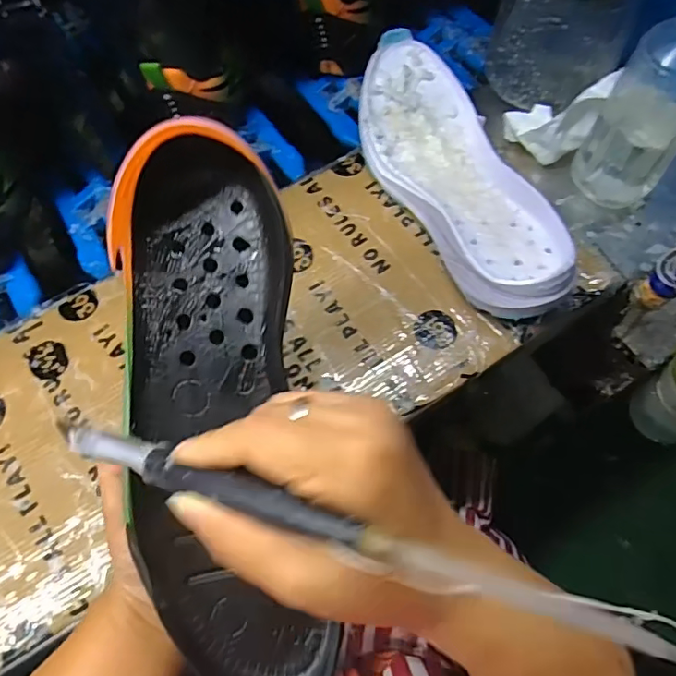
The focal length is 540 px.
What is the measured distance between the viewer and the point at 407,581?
15.9 centimetres

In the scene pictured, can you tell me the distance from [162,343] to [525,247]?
286 mm

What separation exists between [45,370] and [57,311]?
2.08 inches

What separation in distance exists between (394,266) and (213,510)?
0.300 m

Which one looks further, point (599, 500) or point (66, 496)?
point (599, 500)

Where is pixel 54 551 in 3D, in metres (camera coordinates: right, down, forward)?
(-0.195, 0.147, 0.372)

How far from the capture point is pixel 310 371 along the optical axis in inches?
16.44

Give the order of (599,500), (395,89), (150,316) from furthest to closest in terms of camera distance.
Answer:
(599,500)
(395,89)
(150,316)

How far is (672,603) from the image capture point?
102.0 centimetres

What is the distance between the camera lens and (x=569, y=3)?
0.429 m

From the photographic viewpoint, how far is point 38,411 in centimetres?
41.4

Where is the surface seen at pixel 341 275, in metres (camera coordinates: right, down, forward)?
(0.003, -0.052, 0.449)

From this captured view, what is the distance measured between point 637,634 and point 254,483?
0.138 m

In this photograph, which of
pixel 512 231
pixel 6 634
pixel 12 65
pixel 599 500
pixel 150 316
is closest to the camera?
pixel 150 316

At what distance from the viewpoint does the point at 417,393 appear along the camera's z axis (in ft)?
1.337

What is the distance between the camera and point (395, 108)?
0.487 m

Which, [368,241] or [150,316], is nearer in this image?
[150,316]

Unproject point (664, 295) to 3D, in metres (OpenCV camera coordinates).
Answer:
(0.249, -0.033, 0.414)

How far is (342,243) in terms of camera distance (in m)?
0.463

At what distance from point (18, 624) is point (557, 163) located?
0.550 m

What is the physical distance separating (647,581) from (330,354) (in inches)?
39.07

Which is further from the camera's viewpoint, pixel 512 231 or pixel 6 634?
pixel 512 231

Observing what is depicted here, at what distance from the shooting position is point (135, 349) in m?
0.277
